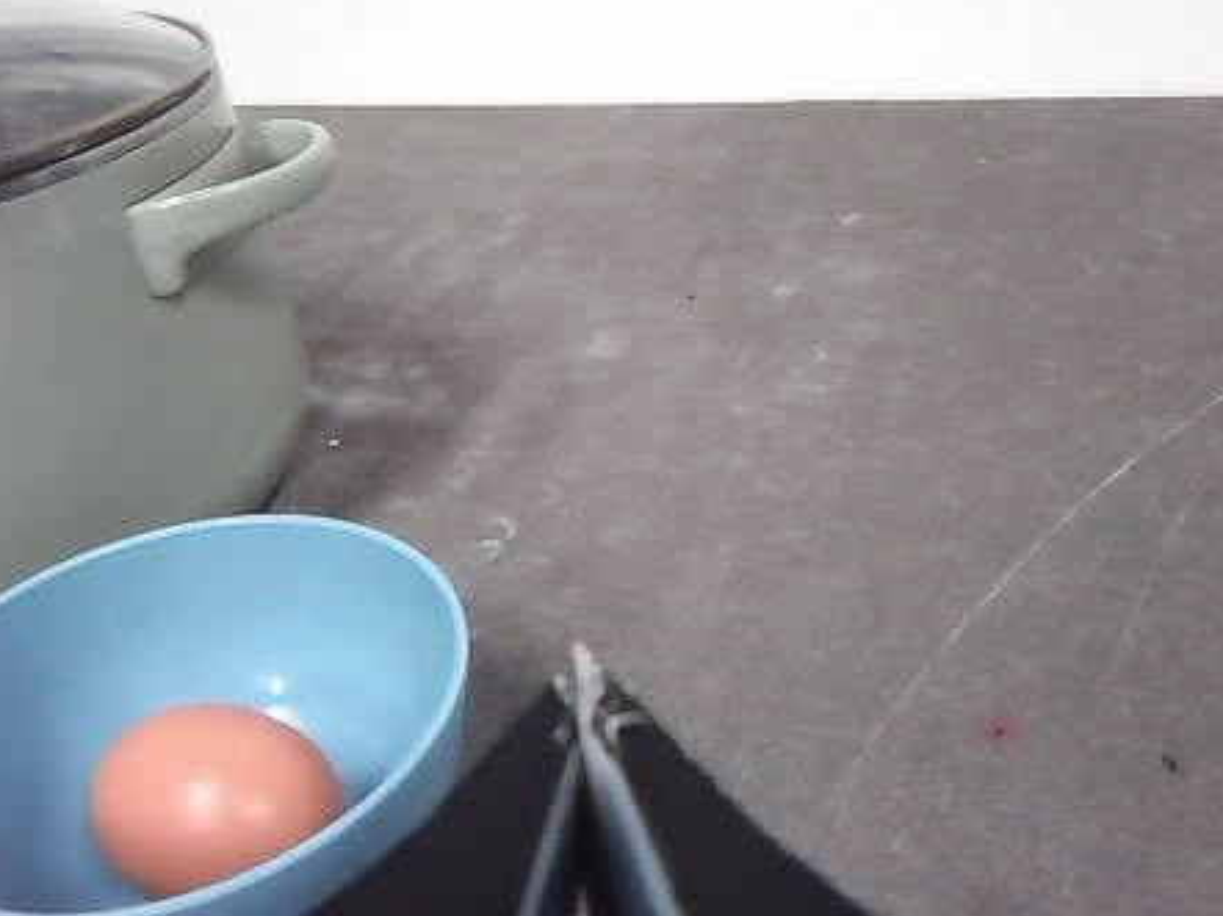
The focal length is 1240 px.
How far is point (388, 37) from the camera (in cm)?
80.5
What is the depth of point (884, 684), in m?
0.316
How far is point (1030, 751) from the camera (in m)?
0.292
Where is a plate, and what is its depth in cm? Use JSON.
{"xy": [344, 610], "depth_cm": 30.1}
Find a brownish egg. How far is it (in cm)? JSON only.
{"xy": [217, 795], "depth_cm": 25.6}
